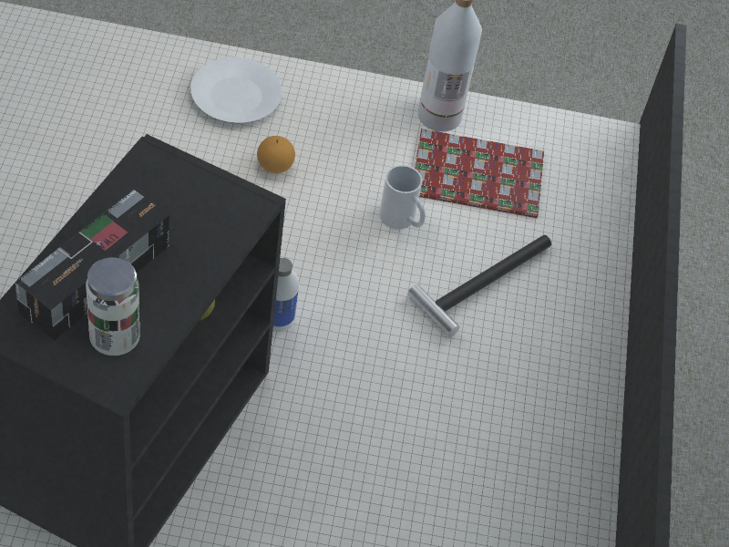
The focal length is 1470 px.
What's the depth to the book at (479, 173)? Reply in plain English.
Roughly 2.79 m.

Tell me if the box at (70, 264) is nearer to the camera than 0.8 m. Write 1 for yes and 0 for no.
0

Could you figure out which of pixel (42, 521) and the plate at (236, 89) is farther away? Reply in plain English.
The plate at (236, 89) is further.

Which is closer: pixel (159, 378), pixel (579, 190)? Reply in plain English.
Pixel (159, 378) is closest.

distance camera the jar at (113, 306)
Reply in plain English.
1.83 m, roughly.

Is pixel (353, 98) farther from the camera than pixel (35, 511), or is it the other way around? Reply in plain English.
Pixel (353, 98) is farther.

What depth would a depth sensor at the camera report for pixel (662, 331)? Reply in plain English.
Somewhere near 2.30 m.

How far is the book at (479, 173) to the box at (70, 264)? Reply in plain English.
The distance is about 1.07 m.

